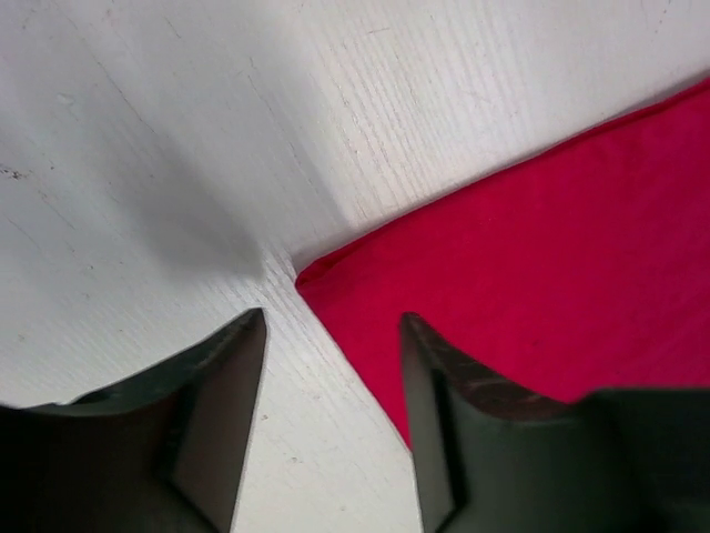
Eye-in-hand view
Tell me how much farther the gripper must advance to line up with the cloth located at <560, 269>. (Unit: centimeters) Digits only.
4.1

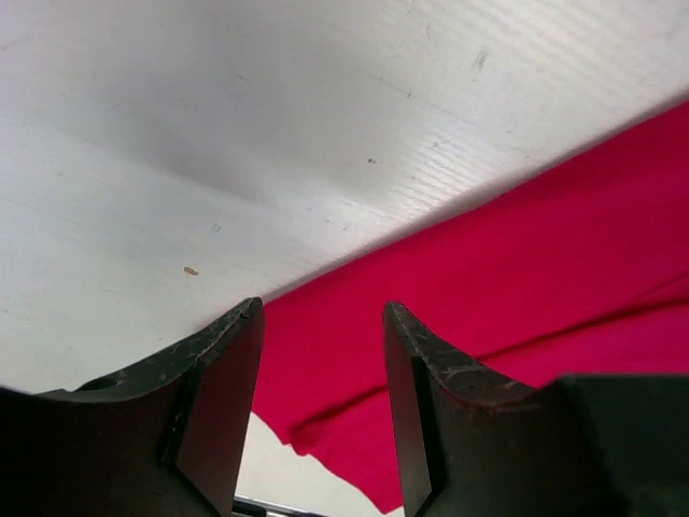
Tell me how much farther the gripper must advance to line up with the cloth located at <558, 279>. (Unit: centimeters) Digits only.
4.0

